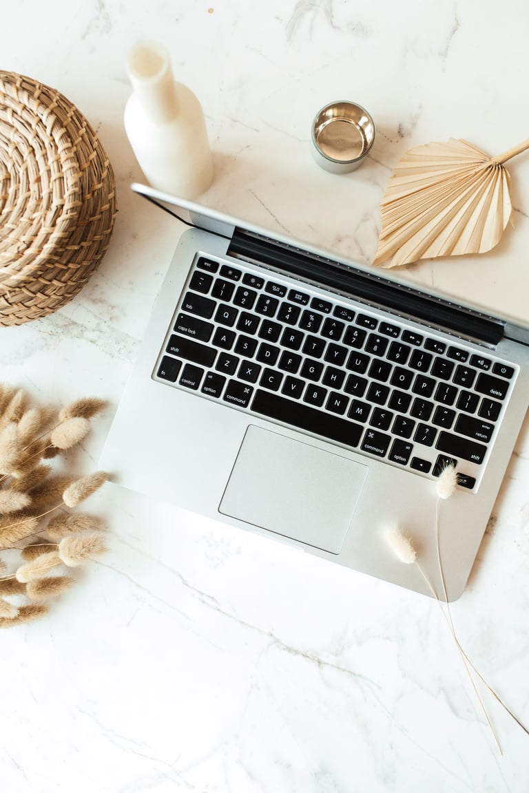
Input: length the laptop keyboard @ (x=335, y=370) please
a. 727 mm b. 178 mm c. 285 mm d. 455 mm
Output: c
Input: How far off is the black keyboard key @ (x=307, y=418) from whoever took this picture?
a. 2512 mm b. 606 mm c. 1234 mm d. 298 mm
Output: b
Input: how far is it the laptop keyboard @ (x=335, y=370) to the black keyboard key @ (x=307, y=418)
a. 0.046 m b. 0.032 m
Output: a
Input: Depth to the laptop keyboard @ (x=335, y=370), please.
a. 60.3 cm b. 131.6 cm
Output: a
